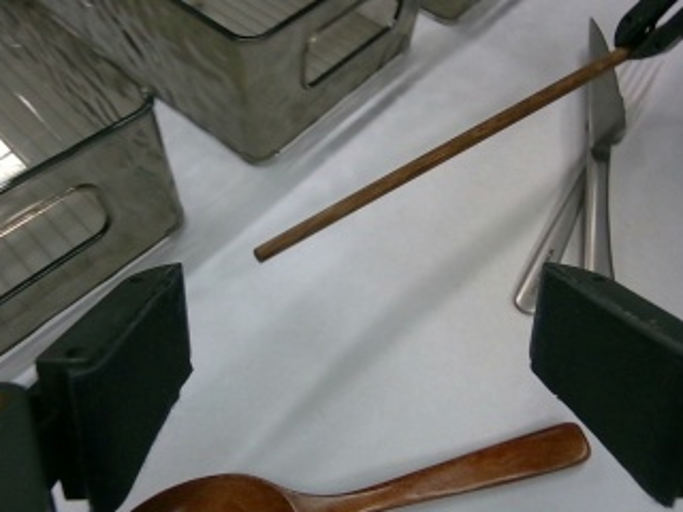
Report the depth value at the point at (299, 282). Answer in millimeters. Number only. 215
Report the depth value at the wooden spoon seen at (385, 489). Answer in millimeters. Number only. 171
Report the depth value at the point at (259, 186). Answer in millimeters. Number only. 240
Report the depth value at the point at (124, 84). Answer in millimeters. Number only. 171
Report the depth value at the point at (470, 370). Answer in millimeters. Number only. 202
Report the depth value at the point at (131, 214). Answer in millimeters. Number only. 186
